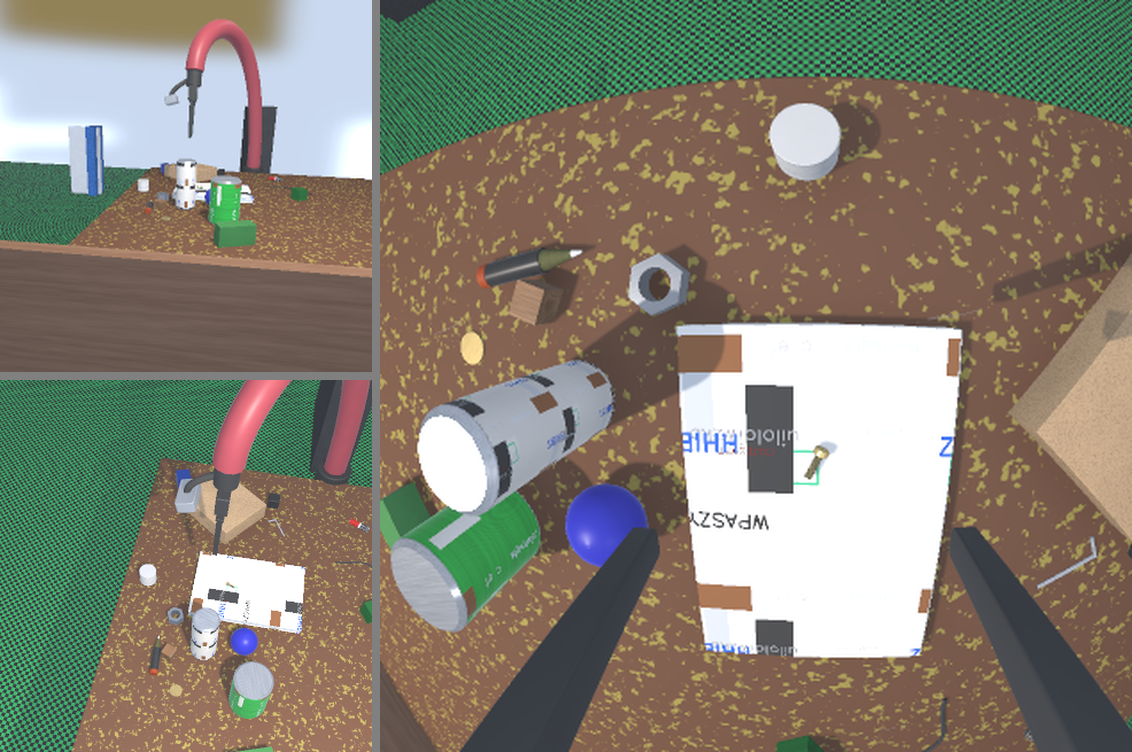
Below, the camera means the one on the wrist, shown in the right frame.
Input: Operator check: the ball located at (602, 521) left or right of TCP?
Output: Left
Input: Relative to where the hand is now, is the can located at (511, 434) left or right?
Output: Left
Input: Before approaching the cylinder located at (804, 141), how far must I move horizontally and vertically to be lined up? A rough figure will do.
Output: 0 cm to the right / 14 cm up
